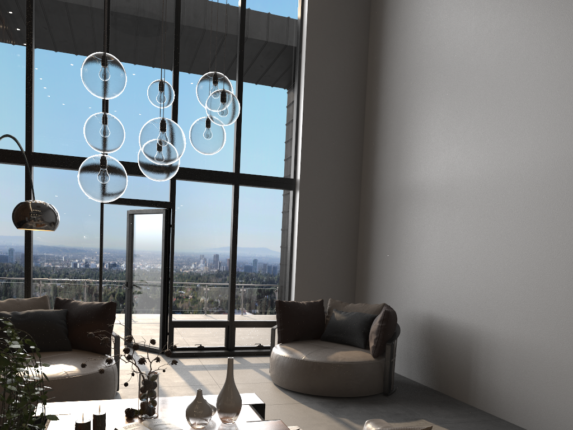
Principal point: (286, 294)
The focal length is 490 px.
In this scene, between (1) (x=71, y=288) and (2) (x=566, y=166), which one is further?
(1) (x=71, y=288)

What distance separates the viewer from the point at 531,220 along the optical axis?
4.17m

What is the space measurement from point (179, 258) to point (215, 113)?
4.24 meters

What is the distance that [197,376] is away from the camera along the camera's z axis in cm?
552

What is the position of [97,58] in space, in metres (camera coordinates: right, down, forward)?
(-1.01, -1.26, 2.61)

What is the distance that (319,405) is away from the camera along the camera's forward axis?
15.1ft

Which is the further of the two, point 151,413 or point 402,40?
point 402,40

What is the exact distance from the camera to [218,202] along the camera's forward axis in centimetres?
678

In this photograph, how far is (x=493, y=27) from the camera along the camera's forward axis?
4.65m

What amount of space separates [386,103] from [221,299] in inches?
136

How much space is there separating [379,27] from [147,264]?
15.0 feet

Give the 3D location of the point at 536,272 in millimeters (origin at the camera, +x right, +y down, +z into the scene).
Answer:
(2100, -188, 4107)

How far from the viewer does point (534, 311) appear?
412cm

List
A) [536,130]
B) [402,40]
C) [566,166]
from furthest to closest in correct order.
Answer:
[402,40] > [536,130] > [566,166]

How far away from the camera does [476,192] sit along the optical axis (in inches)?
190

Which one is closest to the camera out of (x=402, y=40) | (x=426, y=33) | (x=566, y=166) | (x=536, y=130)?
(x=566, y=166)

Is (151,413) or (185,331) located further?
(185,331)

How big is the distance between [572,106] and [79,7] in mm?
5671

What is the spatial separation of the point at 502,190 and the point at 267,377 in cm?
314

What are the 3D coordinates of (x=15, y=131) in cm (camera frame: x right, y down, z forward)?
(-328, -198, 593)

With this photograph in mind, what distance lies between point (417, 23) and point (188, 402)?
522cm

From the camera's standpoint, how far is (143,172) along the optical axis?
282 centimetres

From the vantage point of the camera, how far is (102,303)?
466 cm
